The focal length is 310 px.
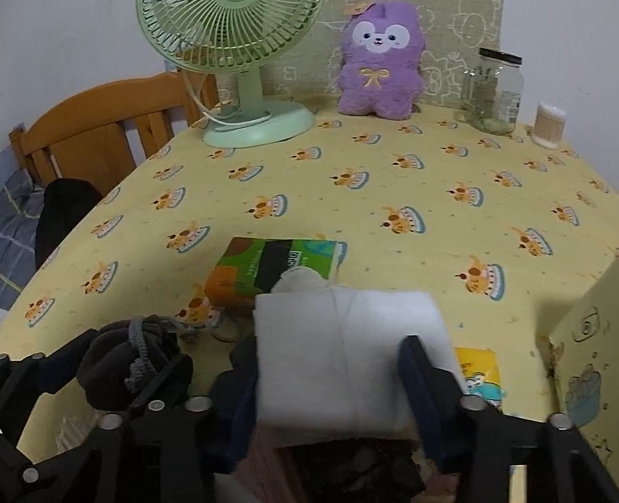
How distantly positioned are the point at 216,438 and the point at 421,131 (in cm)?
45.0

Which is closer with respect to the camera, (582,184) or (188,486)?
(188,486)

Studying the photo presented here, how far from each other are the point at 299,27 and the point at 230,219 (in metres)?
0.253

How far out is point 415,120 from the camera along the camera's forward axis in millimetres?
448

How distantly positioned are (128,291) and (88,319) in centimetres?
4.2

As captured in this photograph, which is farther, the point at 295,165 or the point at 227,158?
the point at 227,158

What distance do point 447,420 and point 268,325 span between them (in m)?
0.073

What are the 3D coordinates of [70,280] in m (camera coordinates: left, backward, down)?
(0.226, -0.226, 0.024)

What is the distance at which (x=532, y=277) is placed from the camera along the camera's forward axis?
0.614 ft

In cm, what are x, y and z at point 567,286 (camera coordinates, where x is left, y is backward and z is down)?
(-19.6, -17.5, 2.5)

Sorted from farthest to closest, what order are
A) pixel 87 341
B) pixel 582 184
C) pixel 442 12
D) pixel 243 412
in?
pixel 442 12 > pixel 582 184 > pixel 87 341 > pixel 243 412

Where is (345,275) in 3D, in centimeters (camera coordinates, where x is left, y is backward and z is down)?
(-2.4, -20.6, 1.6)

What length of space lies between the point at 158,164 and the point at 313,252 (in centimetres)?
32.1

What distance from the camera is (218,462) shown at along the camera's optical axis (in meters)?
0.060

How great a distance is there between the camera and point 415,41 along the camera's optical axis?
387 millimetres

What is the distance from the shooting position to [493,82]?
0.362 m

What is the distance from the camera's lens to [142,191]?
331 millimetres

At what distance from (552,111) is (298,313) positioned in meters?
0.526

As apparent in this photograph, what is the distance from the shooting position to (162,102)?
589 mm

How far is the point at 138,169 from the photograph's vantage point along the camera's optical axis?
390 mm

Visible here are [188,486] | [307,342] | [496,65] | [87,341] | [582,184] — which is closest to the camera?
[188,486]

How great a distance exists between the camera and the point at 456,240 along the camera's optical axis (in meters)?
0.224

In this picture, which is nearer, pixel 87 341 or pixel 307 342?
pixel 307 342
